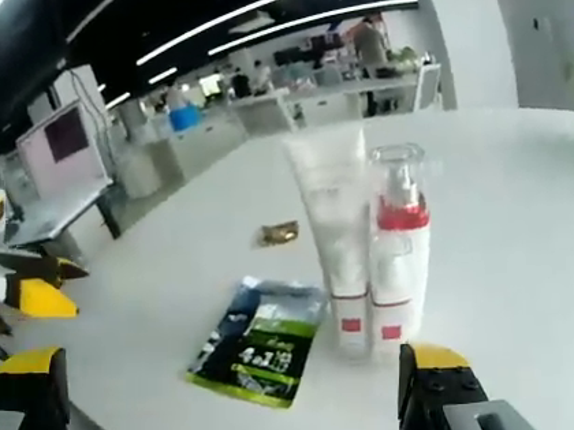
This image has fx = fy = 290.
> The spot at pixel <149, 53> — depth, in centimeters?
388.6 cm
> Which is farther away in this picture, the red collar at <403, 219> or the green-and-black sachet at <263, 337>?
The green-and-black sachet
> How far does the spot at pixel <55, 26> lie from the point of view of this shot, in centimeters?
34.8 cm
> Would you say the spot at pixel <160, 217> sits under 30 cm away from the camera? (Y/N)
N
> I want to know how far the spot at pixel <321, 321> is from the camera. Use centimeters.
28.0 cm
> The spot at pixel <129, 352> — depth, in centimeters?
28.6 cm
